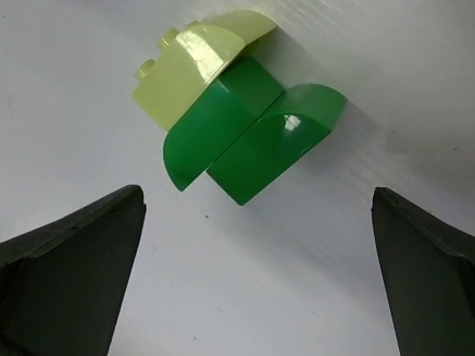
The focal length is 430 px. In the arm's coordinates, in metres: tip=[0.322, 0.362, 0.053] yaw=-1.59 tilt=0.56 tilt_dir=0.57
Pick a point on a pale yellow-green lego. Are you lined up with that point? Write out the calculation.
Pale yellow-green lego: at (196, 52)
Spot straight below the gripper: (259, 192)
Error right in the picture ≈ -0.021 m
Error up in the picture ≈ 0.049 m
Picture right, in the arm's axes = (cos(yaw), sin(yaw)) = (cos(-1.59), sin(-1.59)) = (-0.019, -1.000)
Picture up, in the arm's axes = (-sin(yaw), cos(yaw)) = (1.000, -0.019)
Move = error right * picture right + error up * picture up = -0.021 * (-0.019, -1.000) + 0.049 * (1.000, -0.019) = (0.049, 0.020) m
Goal = tip + move = (0.322, 0.362) + (0.049, 0.020) = (0.371, 0.382) m
Length of the move = sqrt(0.049^2 + 0.020^2) = 0.053 m
Lined up (within 0.02 m)? 0.053 >= 0.02, so no
